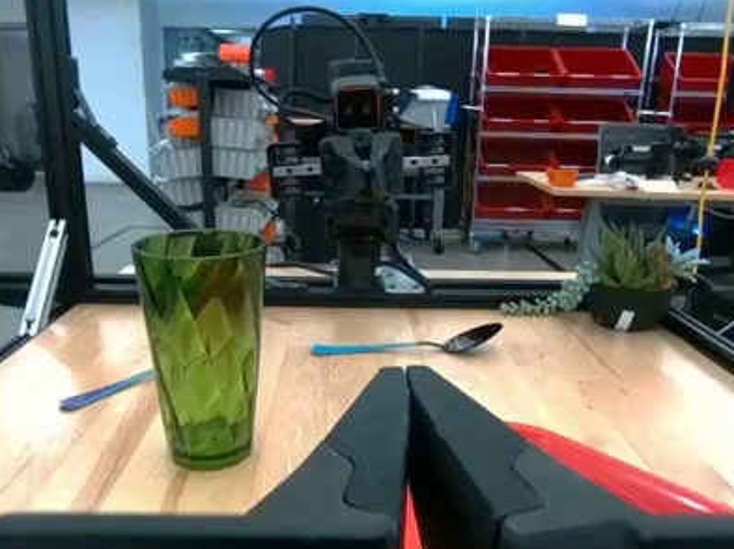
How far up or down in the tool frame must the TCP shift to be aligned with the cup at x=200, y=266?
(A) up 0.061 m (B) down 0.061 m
B
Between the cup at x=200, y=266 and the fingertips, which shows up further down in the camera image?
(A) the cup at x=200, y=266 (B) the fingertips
B
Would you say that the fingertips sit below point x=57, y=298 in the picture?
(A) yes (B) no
A
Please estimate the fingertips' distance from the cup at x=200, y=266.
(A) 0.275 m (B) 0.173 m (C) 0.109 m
A
